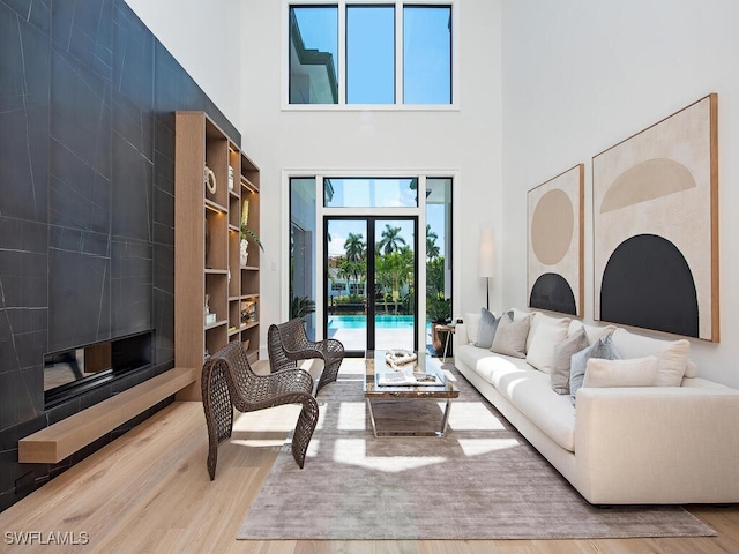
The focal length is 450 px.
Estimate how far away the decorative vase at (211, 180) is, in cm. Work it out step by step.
Opposite edges: (208, 167), (211, 194)
True size ≈ 28.3 cm
Size in the image = √((211 − 208)² + (194 − 167)²) = 27 px
Distance = focal length × true size ÷ size in the image = 450 × 28.3 ÷ 27 = 471.7 cm
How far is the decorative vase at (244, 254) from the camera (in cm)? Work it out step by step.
Opposite edges: (244, 238), (243, 266)
True size ≈ 36.9 cm
Size in the image = √((244 − 243)² + (266 − 238)²) = 28 px
Distance = focal length × true size ÷ size in the image = 450 × 36.9 ÷ 28 = 593.0 cm
